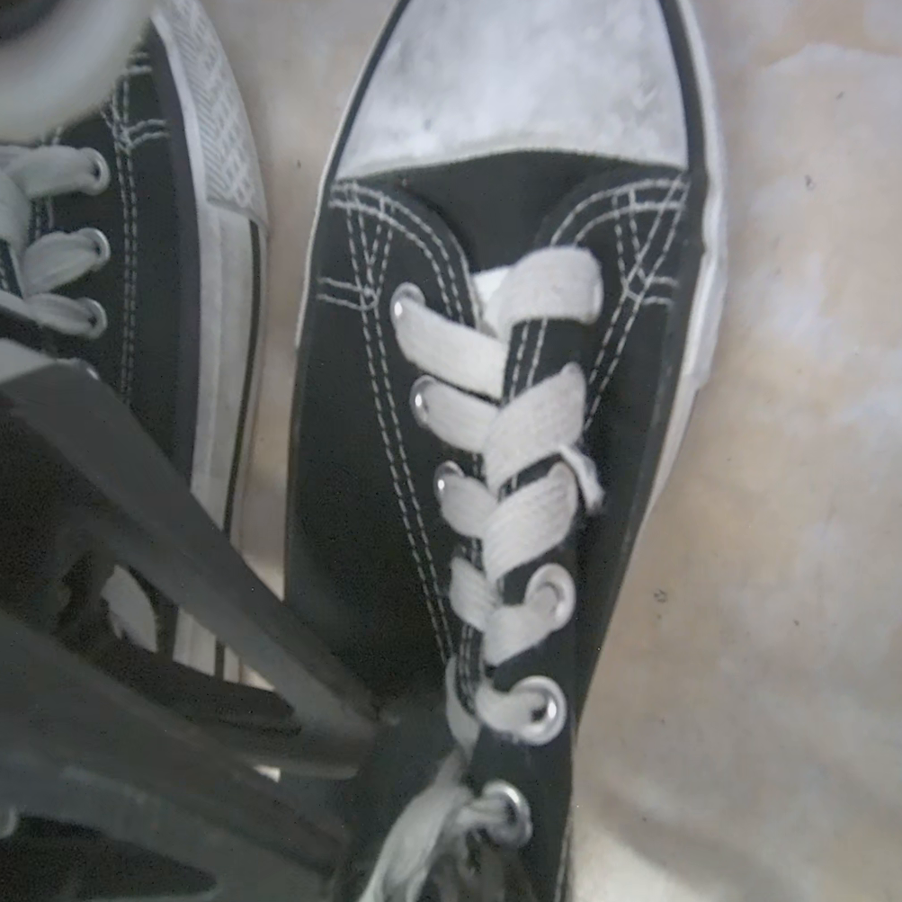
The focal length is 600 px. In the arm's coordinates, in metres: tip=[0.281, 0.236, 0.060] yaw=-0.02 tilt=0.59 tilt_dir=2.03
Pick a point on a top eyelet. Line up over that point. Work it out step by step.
Top eyelet: pixel (516, 807)
Where the gripper would land: (481, 853)
Offset right in the image: about 0.007 m
Offset up in the image: about 0.009 m
Image right, in the arm's axes = (cos(yaw), sin(yaw)) = (cos(-0.02), sin(-0.02)) = (1.000, -0.020)
Image up, in the arm's axes = (-sin(yaw), cos(yaw)) = (0.020, 1.000)
Move = offset right * image right + offset up * image up = 0.007 * (1.000, -0.020) + 0.009 * (0.020, 1.000) = (0.007, 0.009) m
Target = tip + move = (0.281, 0.236) + (0.007, 0.009) = (0.288, 0.245) m
Distance to move = sqrt(0.007^2 + 0.009^2) = 0.011 m
Lined up before the move (within 0.02 m)? 0.011 < 0.02, so yes
